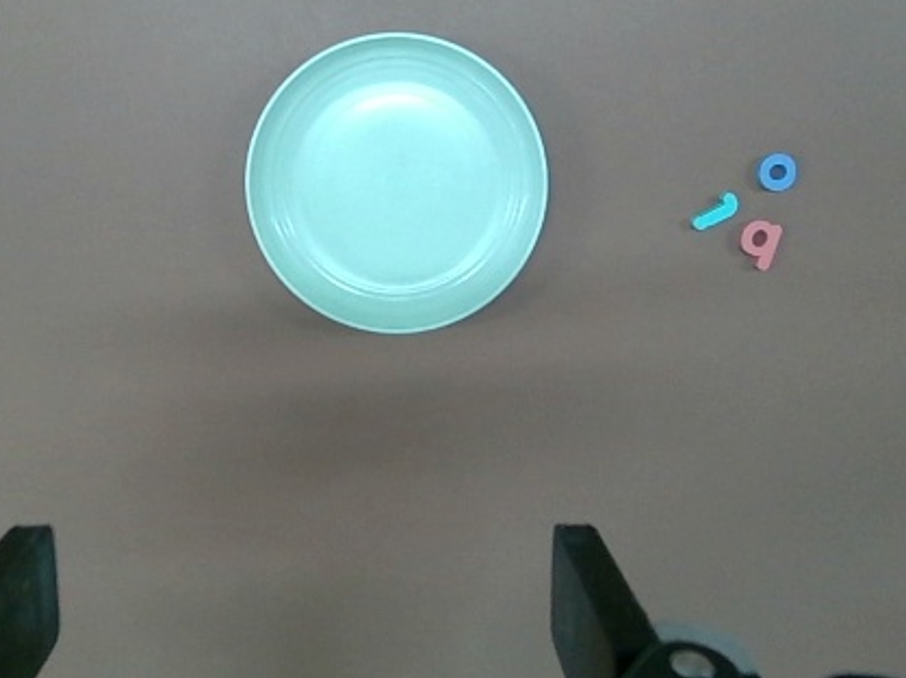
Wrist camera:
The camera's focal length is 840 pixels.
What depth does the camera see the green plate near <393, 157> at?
22.3 in.
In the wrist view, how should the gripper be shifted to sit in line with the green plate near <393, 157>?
Right by 1.3 in, up by 2.9 in.
